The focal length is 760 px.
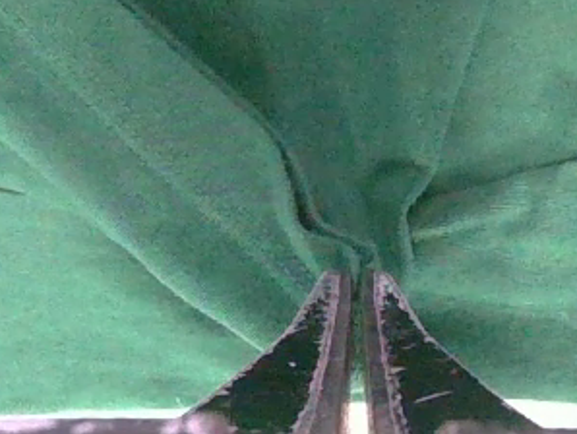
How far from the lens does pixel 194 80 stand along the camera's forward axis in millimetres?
179

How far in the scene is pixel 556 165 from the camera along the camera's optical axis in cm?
16.9

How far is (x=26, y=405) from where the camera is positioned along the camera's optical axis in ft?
0.864

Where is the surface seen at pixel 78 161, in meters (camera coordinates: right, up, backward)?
(-0.050, 0.014, -0.189)

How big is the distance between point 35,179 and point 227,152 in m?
0.066

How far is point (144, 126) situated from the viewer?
181 mm

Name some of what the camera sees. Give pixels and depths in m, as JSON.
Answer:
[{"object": "green cloth", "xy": [314, 24], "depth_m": 0.175}]

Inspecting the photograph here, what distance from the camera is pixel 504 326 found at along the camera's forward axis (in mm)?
193

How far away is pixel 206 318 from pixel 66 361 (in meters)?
0.058

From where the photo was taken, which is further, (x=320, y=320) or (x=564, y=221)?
(x=564, y=221)

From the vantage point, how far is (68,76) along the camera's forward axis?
7.29 inches

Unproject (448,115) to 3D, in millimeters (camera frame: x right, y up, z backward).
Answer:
(37, 24, -174)

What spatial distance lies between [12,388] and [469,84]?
0.597 ft

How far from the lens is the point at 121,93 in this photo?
0.596 feet

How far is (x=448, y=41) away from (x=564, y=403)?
0.098 metres

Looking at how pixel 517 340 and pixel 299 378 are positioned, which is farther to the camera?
pixel 517 340

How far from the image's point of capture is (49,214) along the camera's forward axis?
0.730 feet
